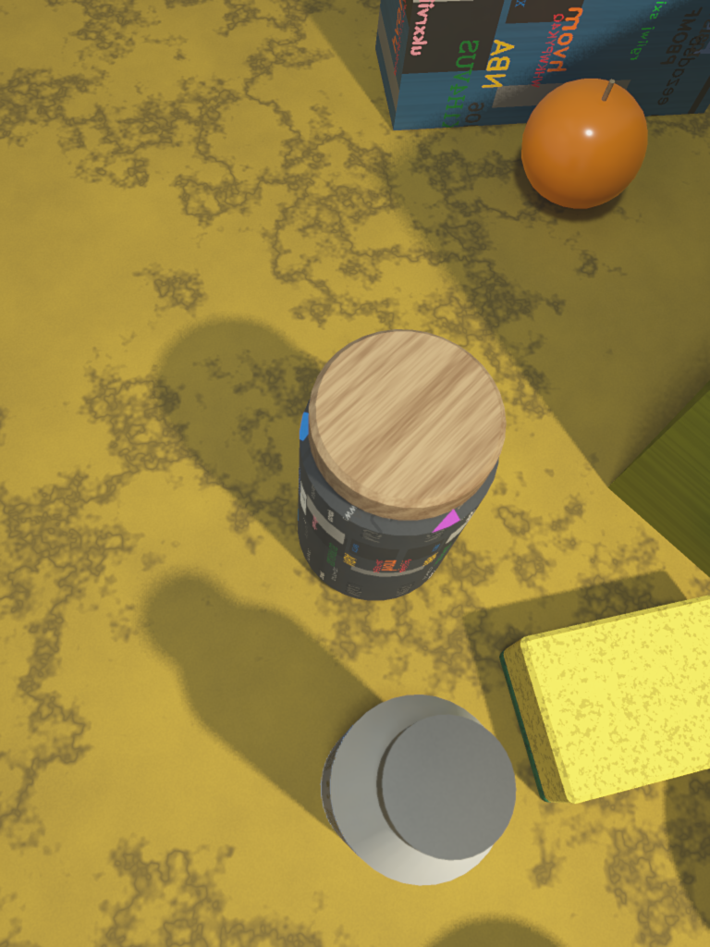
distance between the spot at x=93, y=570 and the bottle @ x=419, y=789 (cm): 19.4
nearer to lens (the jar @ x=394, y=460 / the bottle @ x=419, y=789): bottle
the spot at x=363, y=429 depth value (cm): 22.6
